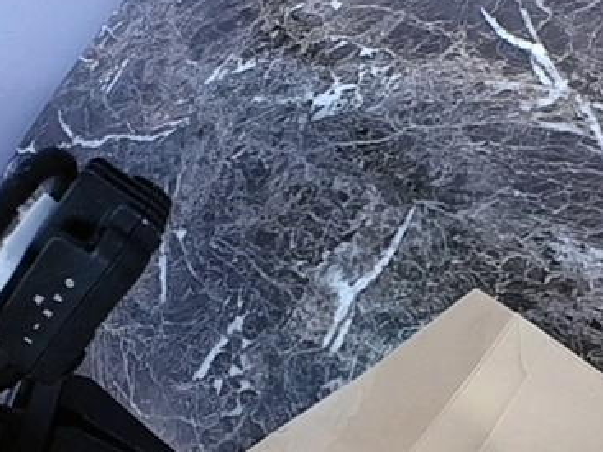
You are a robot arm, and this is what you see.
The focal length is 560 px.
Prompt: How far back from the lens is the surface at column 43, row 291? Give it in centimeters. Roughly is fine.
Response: 12 centimeters, roughly.

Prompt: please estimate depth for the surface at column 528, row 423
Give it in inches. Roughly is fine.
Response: It's roughly 7 inches from the lens.

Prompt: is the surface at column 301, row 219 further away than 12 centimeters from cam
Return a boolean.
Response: True

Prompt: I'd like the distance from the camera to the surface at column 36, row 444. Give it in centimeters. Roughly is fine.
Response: Close to 14 centimeters.

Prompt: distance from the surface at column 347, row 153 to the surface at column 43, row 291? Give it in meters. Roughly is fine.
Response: That's roughly 0.18 meters.

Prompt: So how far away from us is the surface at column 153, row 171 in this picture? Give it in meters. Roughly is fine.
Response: It's roughly 0.36 meters from the lens.

